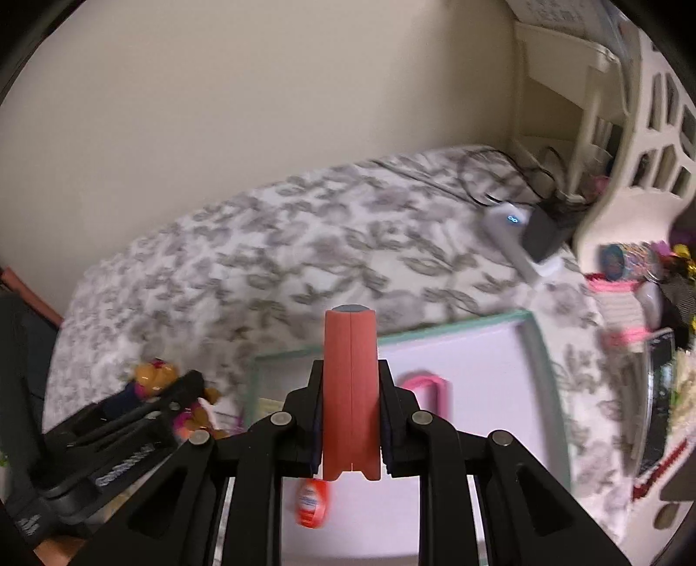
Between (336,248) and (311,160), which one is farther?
(311,160)

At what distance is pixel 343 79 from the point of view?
13.29 inches

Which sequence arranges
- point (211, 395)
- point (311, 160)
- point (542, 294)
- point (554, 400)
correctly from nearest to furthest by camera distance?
point (211, 395) < point (554, 400) < point (542, 294) < point (311, 160)

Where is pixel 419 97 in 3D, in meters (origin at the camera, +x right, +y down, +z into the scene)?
(0.131, -0.361, 0.366)

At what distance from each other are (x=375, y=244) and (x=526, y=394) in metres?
0.25

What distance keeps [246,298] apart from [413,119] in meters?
0.42

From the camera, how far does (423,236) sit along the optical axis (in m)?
0.33

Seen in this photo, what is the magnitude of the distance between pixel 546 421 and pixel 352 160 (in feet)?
1.63

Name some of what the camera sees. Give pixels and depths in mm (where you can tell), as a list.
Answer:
- orange clip [349, 383]: 94 mm
- pink band [424, 383]
- tray [537, 344]: 209 mm
- white power strip [513, 234]: 267 mm

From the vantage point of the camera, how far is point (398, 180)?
1.288 feet

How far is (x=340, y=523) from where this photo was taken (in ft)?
0.60

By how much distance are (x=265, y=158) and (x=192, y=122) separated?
170 mm

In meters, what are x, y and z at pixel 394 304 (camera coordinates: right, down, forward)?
(0.052, 0.006, 0.288)

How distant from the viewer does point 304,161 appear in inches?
17.73

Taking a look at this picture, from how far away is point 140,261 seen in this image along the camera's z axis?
1.564 ft

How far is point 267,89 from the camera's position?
13.26 inches

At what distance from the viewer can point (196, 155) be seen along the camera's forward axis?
411 millimetres

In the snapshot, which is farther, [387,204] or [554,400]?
[387,204]
